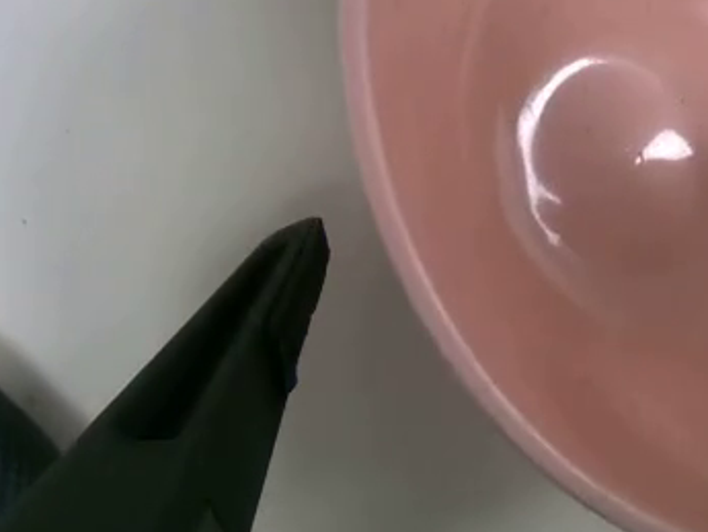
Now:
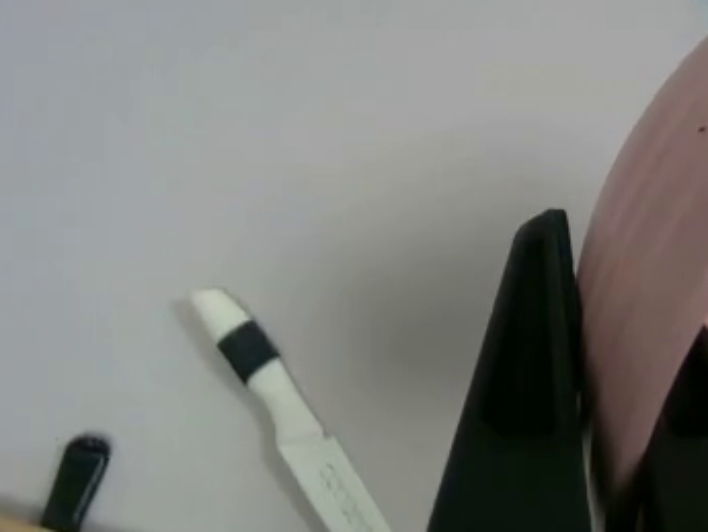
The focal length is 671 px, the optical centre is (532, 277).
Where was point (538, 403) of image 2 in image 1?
on the gripper
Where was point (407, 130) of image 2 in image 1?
out of view
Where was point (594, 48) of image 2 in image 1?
out of view
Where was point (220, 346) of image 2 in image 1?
out of view
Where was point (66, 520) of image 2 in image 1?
out of view
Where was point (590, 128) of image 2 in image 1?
out of view
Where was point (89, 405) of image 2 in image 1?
out of view
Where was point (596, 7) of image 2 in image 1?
out of view
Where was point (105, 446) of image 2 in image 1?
out of view
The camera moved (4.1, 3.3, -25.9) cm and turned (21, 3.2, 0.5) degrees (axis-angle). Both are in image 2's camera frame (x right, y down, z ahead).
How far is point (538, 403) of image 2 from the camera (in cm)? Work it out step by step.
Same point in image 1: it moves with the camera, so can't triangulate
Depth by eye ≈ 8.0 cm
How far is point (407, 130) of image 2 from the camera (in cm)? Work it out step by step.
Same point in image 1: out of view, so can't triangulate
Depth by eye ≈ 43.9 cm
